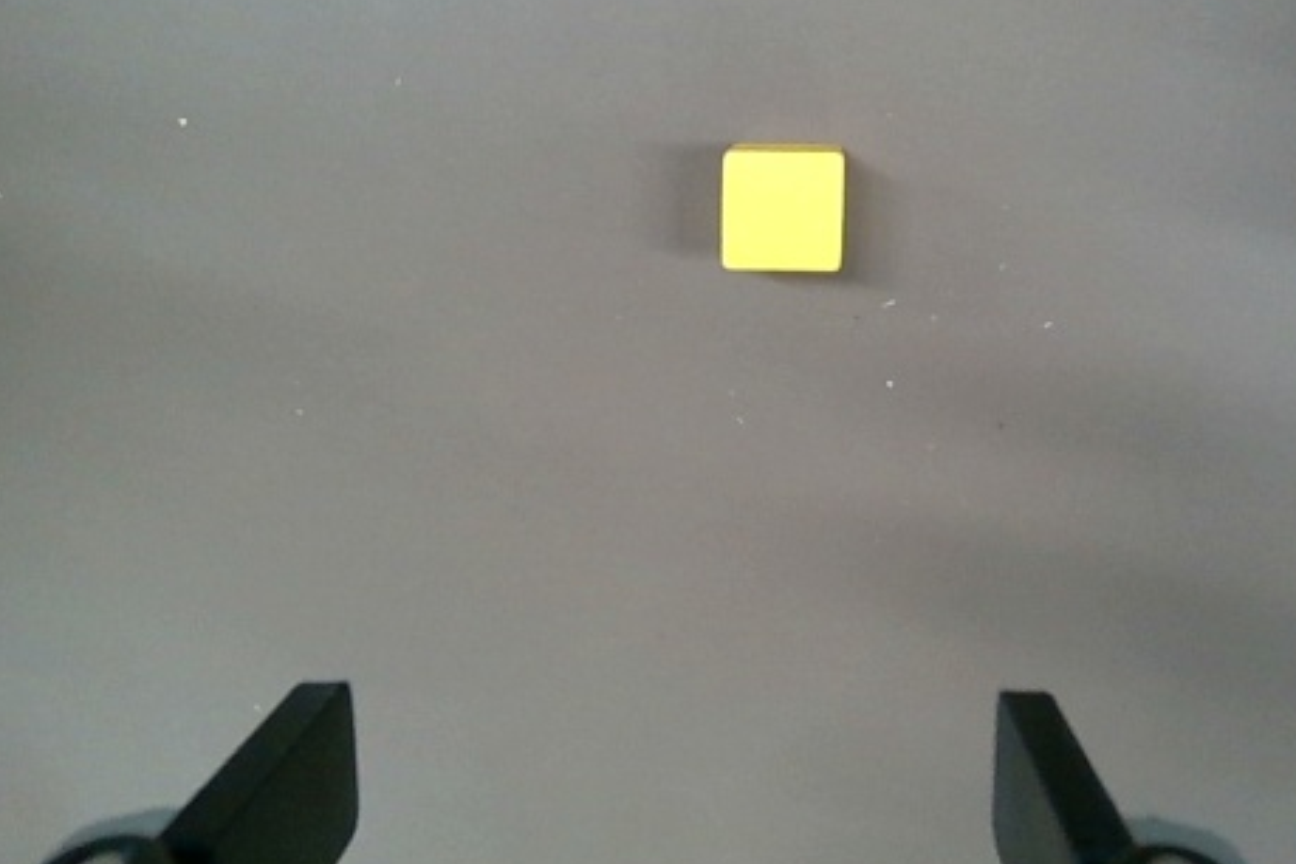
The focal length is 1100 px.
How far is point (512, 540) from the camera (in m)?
0.55
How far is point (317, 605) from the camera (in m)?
0.57
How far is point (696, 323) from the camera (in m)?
0.52
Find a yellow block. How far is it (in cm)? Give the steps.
Position in the image: (780, 187)
Endpoints: (784, 145), (784, 269)
Apparent size = 269 - 145 = 124 px
Actual size: about 5.2 cm
Depth = focal length * actual size / apparent size = 1100 * 5.2 / 124 = 46.1 cm
